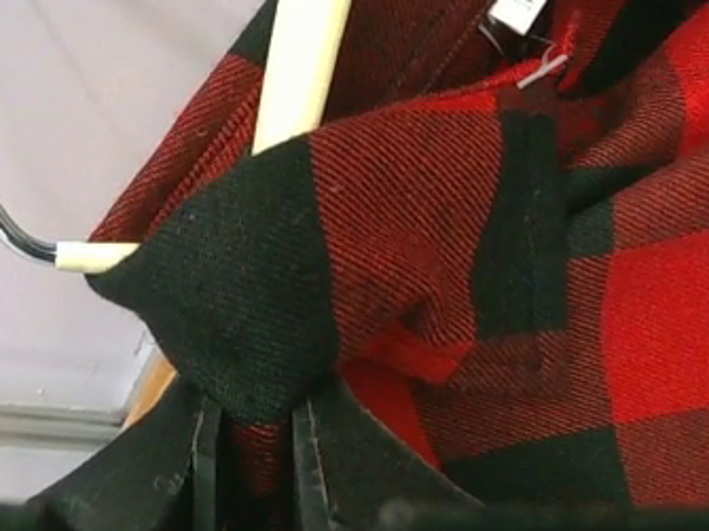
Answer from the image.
Which of the point at (382, 335) or the point at (635, 335) is the shorter distance from the camera? Of the point at (382, 335) and the point at (635, 335), the camera is closer to the point at (382, 335).
Estimate the extra distance from the camera to the point at (130, 320) compared with the point at (242, 11). The extra depth of the point at (130, 320) over the point at (242, 11) is 113 millimeters.
What's the depth to the point at (81, 26)? The point at (81, 26) appears at a camera distance of 666 millimeters.
